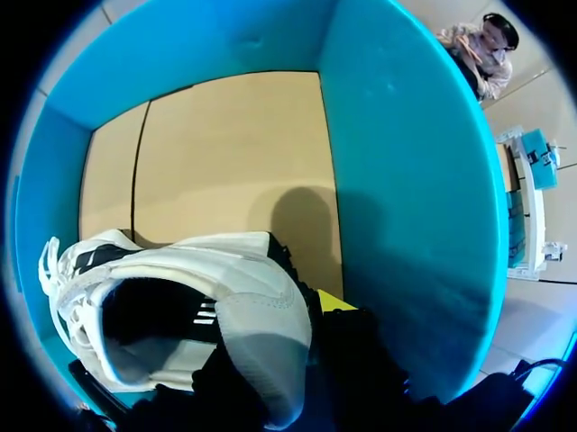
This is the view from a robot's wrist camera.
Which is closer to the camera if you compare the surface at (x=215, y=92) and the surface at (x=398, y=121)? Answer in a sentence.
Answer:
In the comparison between the surface at (x=215, y=92) and the surface at (x=398, y=121), the closer to the camera is the surface at (x=398, y=121).
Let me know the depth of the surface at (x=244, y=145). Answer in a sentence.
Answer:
The z-distance from the camera to the surface at (x=244, y=145) is 15.7 cm.
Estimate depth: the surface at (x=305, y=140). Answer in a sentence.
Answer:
The z-distance from the camera to the surface at (x=305, y=140) is 16.3 cm.
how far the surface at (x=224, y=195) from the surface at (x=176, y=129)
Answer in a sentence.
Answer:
distance from the surface at (x=224, y=195) to the surface at (x=176, y=129) is roughly 9.8 cm
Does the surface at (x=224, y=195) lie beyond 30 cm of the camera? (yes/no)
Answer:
no
